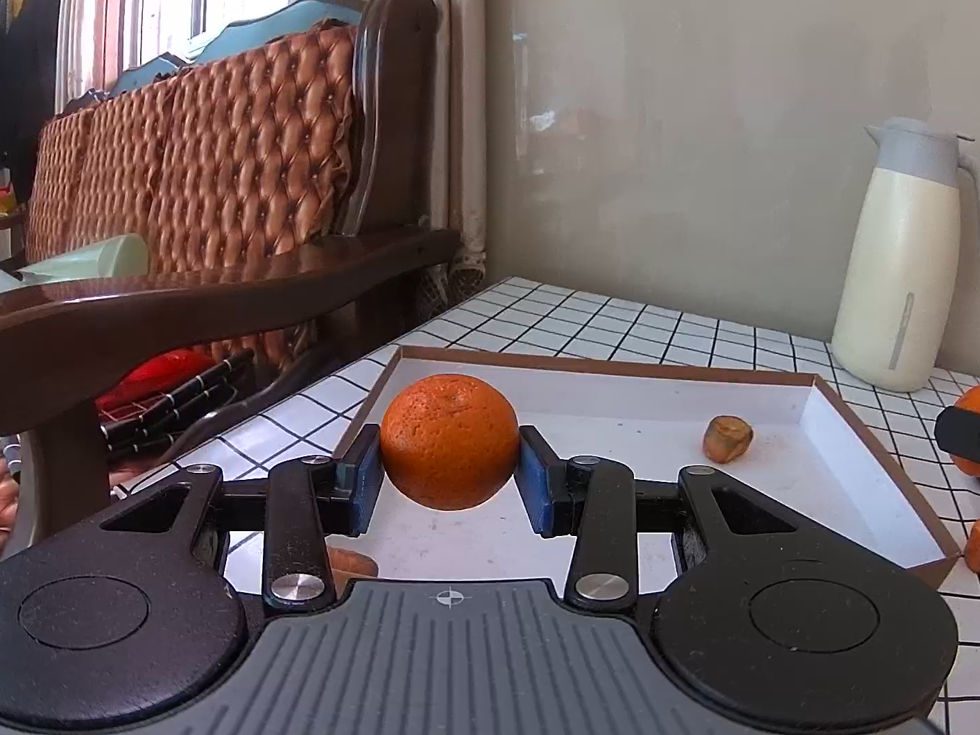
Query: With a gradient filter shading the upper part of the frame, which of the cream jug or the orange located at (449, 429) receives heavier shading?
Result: the cream jug
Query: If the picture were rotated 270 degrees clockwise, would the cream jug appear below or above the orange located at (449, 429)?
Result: above
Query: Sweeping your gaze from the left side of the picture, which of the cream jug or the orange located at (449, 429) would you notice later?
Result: the cream jug
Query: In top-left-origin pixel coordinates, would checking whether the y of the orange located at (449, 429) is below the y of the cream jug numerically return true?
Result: no
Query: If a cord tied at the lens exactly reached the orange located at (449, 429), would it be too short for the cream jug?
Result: yes
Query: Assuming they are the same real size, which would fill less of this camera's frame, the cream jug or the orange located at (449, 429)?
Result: the cream jug
